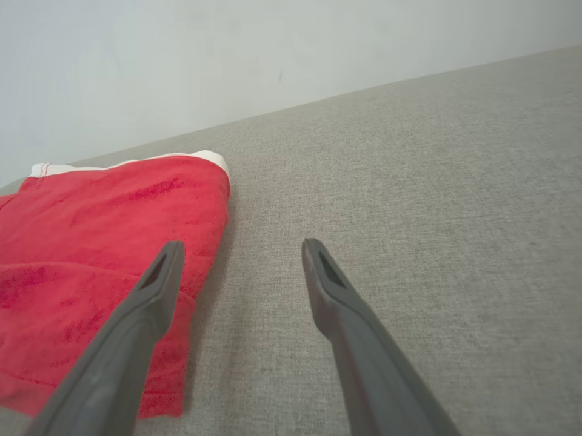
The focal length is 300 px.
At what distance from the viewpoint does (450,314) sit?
0.13 meters

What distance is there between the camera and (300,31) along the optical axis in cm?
48.7

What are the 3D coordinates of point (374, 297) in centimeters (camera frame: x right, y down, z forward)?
(4.0, 3.8, 14.3)

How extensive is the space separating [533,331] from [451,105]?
207mm

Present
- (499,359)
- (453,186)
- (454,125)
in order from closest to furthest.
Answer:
(499,359), (453,186), (454,125)

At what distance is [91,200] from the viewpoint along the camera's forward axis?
0.18 metres

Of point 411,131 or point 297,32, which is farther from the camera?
point 297,32

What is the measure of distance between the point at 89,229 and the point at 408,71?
52.3cm

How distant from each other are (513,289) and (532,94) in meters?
0.20

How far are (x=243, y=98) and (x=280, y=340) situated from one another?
1.650 feet

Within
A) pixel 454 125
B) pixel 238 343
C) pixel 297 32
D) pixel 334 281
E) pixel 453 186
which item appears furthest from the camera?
pixel 297 32

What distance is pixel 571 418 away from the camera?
98mm

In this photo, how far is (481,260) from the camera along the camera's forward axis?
14.7cm

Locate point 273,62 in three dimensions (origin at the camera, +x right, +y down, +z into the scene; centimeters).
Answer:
(-3.0, -26.0, 51.4)

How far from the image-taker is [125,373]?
0.06 metres

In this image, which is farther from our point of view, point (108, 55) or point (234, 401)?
point (108, 55)

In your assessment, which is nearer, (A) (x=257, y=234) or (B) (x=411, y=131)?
(A) (x=257, y=234)

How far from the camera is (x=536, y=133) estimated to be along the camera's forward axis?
211 mm

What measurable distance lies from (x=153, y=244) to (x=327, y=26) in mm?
469

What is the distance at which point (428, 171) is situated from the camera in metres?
0.20

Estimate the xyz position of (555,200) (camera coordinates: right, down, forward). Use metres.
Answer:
(0.135, -0.009, 0.164)

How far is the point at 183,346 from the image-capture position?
0.417 ft

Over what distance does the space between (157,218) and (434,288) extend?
0.15 m
